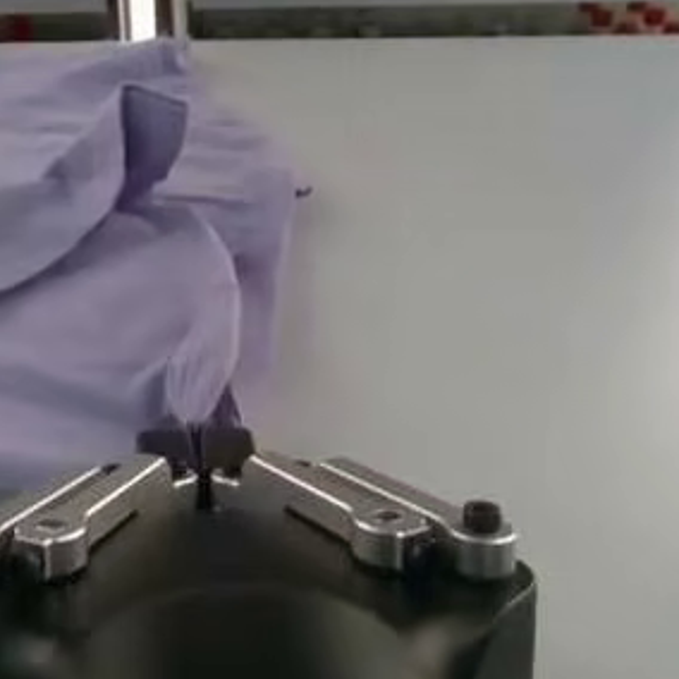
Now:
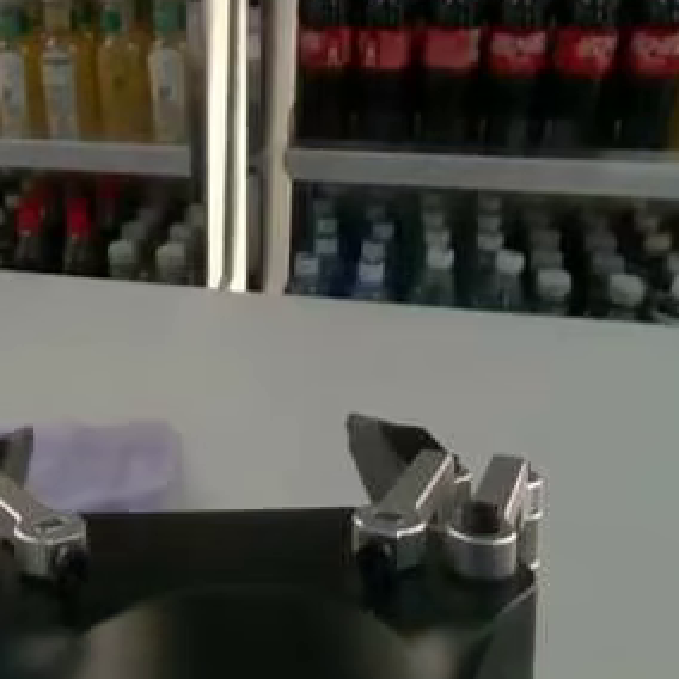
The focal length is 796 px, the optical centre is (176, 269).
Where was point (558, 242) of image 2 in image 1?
hidden
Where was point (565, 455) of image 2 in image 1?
[474, 111]
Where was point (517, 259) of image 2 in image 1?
hidden
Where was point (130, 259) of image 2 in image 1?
hidden
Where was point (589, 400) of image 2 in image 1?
[487, 82]
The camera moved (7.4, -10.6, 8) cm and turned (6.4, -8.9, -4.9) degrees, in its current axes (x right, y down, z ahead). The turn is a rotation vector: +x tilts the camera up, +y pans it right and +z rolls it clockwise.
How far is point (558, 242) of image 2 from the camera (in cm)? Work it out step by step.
Same point in image 1: hidden, so can't triangulate
Depth by eye ≈ 104.5 cm
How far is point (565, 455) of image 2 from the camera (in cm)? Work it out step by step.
Same point in image 1: (474, 111)
Lens distortion: small
With the camera's turn undone = (474, 111) rotated by (-6.4, 8.9, 4.9) degrees = (629, 226)
Shift in y = 226 - 455 = -229 px
Pixels from centre = 226 - 269 = -43 px
Depth = (focal length × move down - pixels from centre × move ahead) / shift = (796 × (-10.6) - (-43) × 8) / (-229) = (-8437.6 - (-344)) / (-229) = -8093.6 / (-229) = 35.3 cm
